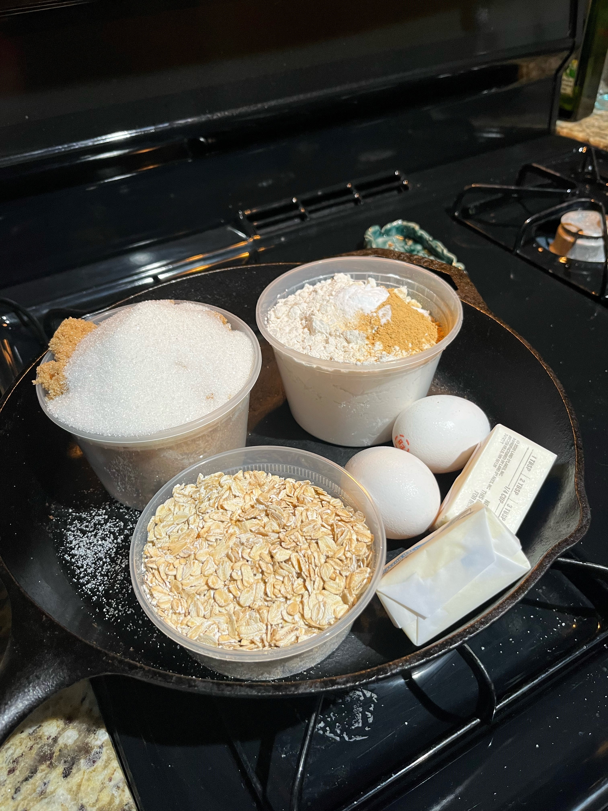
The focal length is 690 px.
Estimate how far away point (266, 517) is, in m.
0.344
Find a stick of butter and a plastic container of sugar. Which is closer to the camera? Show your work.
Stick of butter: pixel (451, 572), depth ≈ 30.0 cm
Plastic container of sugar: pixel (165, 446), depth ≈ 35.4 cm
Depths: 30.0 < 35.4
Closer to the camera: stick of butter
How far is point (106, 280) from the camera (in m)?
0.511
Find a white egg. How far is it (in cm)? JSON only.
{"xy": [398, 489], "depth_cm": 34.8}
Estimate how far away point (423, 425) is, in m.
0.381
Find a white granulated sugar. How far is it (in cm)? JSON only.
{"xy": [153, 371], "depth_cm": 36.1}
